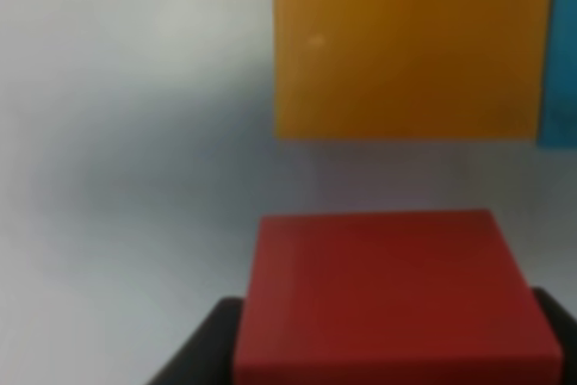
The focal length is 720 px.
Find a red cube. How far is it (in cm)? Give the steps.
Pixel: (396, 317)
Endpoints: (241, 321), (545, 321)
Span in the image = 545 − 241 = 304 px
True span ≈ 4.3 cm
Depth = focal length × true span / span in the image = 720 × 4.3 / 304 = 10.2 cm
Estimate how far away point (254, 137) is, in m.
0.14
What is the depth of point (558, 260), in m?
0.15
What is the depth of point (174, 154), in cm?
14.5
